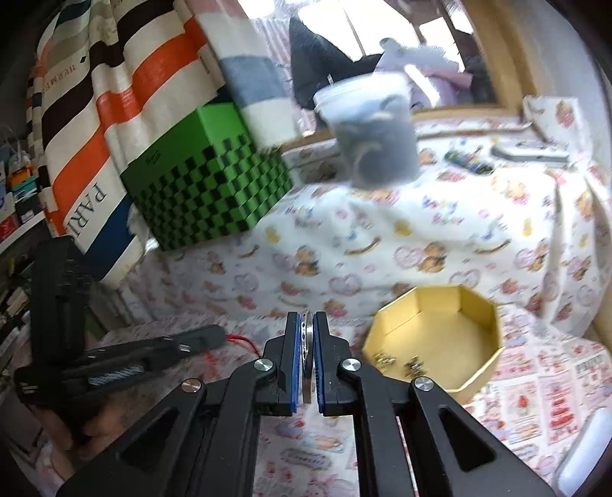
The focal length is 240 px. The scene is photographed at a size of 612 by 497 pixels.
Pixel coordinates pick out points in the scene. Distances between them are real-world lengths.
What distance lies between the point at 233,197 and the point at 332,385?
7.43 inches

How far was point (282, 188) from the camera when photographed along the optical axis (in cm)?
29.8

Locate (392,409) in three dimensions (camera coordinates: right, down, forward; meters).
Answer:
(0.025, 0.045, 0.055)

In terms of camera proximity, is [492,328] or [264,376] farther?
[492,328]

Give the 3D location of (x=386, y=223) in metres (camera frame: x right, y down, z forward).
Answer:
(0.072, -0.031, 0.202)

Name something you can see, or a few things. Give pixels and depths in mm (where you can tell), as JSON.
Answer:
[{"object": "thin silver bangle", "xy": [306, 359]}, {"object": "teddy-print cloth", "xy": [439, 229], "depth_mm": 183}, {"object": "cloudy plastic tub", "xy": [377, 133], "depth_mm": 177}, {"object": "gold box", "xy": [439, 337], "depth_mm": 200}, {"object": "green checkered box", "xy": [214, 183], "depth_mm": 206}]

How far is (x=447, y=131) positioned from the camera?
0.22m

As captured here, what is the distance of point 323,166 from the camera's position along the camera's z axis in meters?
0.30

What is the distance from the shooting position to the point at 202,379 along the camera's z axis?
249mm

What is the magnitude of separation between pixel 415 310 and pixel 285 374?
20.9cm

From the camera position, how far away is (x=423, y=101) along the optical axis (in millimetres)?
275

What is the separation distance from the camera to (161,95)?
0.25 m

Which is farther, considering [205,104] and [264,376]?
[205,104]

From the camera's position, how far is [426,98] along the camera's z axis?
10.65 inches

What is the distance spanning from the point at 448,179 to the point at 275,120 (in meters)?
0.18

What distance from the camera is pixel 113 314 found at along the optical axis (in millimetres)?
554

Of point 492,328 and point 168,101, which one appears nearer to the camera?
point 492,328

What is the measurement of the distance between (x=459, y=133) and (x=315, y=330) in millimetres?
290
